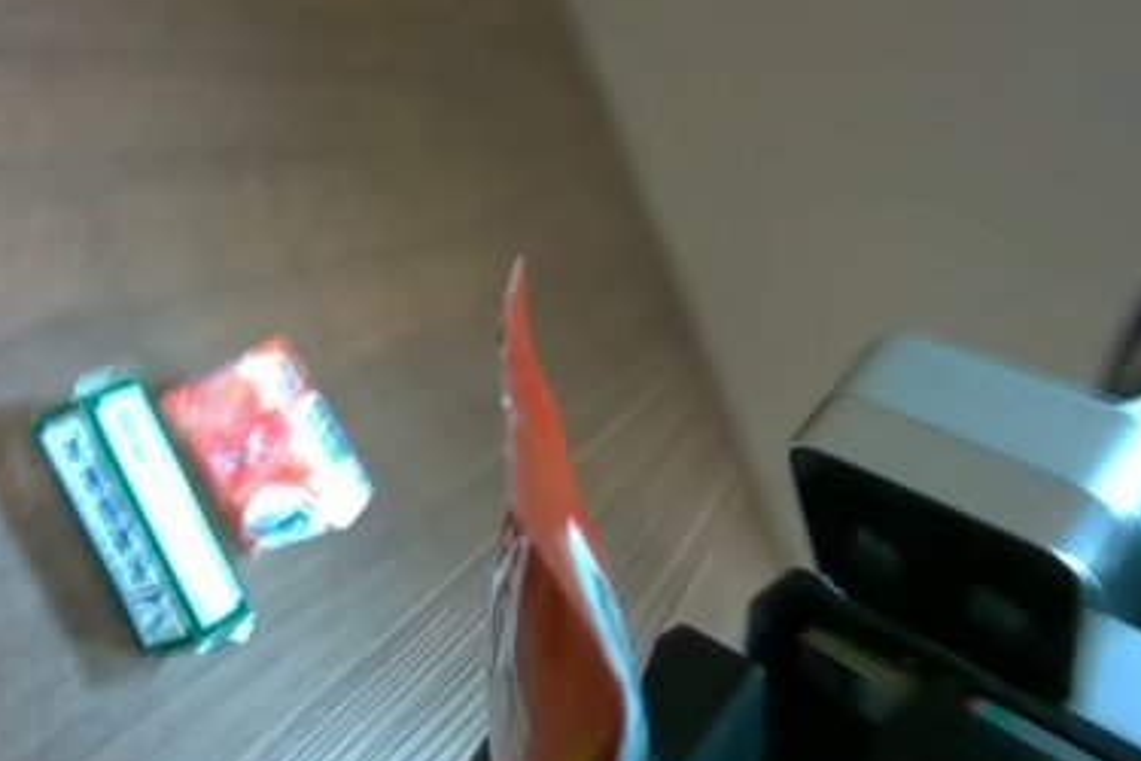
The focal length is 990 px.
Operator: If you measured the green box near (101, 436) with a tape, what would you get along its longest side in meters? Number only.
Robot: 0.096
Operator: Please determine how far apart the orange-red snack packet near (570, 744) and the green box near (101, 436) are. (Unit: meters) Number only.
Robot: 0.296
Operator: I'd like to know the width of the green box near (101, 436). (Unit: meters) Number only.
Robot: 0.040
Operator: Of the green box near (101, 436) and the orange-red snack packet near (570, 744), which is a longer way from the camera?
Robot: green box
